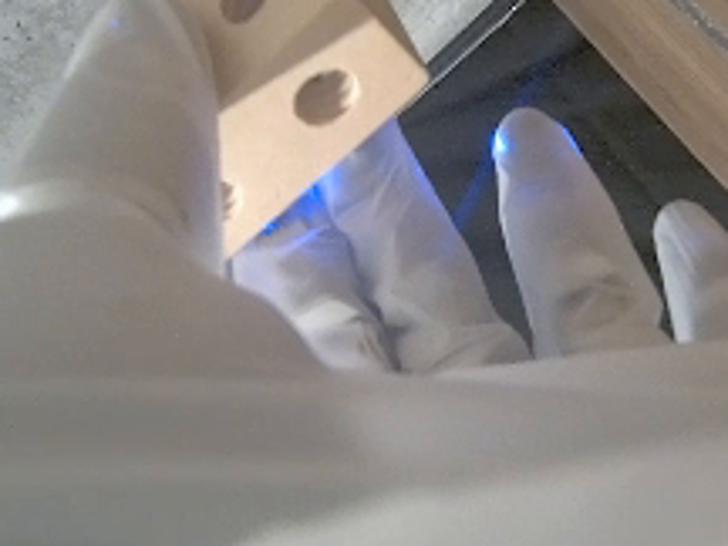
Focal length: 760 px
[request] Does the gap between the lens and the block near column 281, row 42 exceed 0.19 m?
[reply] nope
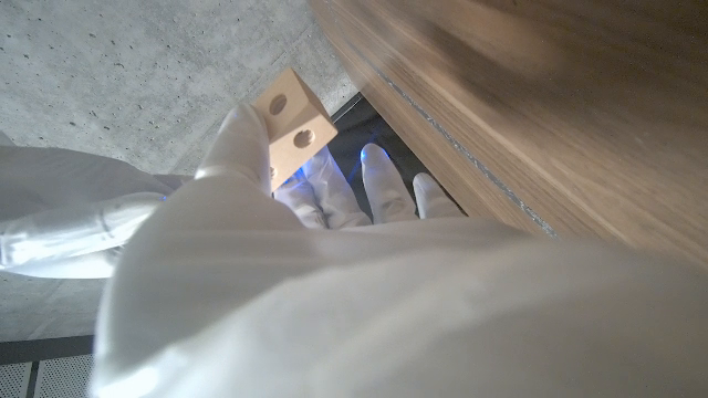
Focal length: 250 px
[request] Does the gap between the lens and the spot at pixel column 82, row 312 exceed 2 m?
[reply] nope
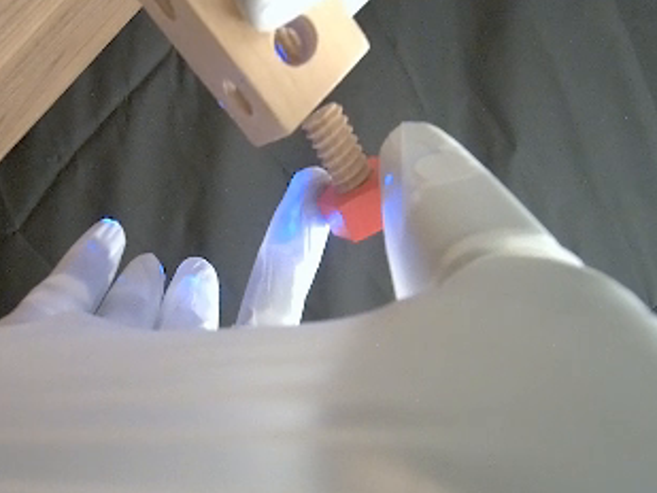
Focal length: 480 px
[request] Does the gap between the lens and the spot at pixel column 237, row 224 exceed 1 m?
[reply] nope
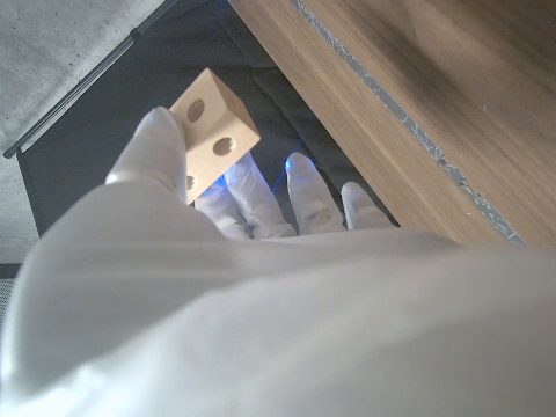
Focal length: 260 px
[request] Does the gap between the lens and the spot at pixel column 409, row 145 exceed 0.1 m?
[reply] yep
